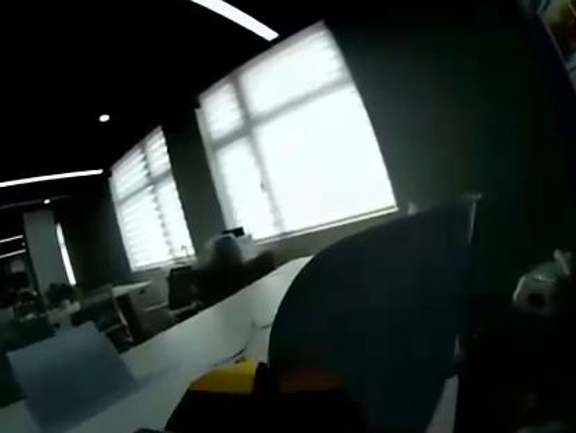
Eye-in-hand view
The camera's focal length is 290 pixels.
As far as I can tell, the surface at x=122, y=327 is 2.9 meters from the camera.
Seen from the camera, the surface at x=207, y=245 lies at a depth of 2.9 meters.
Looking through the camera, the surface at x=71, y=296 is about 2.9 meters away.
The camera is separated from the surface at x=181, y=307 by 2.6 meters.
Checking the surface at x=239, y=233 against the surface at x=107, y=258, the farther from the camera turns out to be the surface at x=107, y=258.
